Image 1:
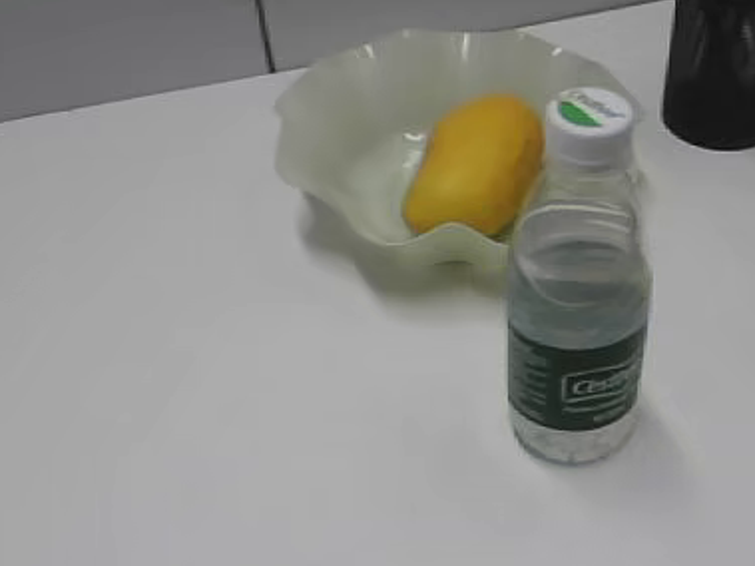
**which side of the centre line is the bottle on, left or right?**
right

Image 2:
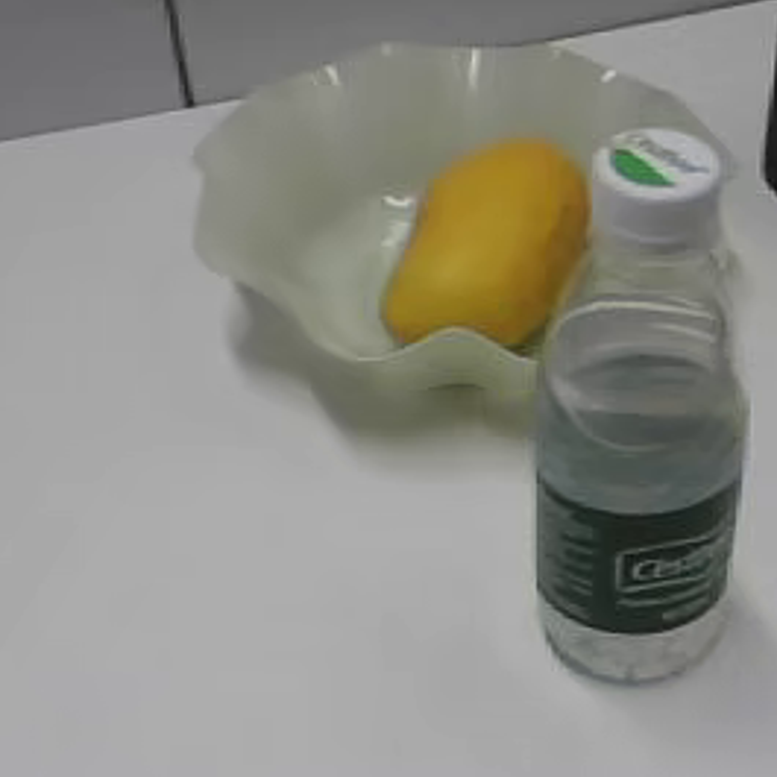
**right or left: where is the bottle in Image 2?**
right

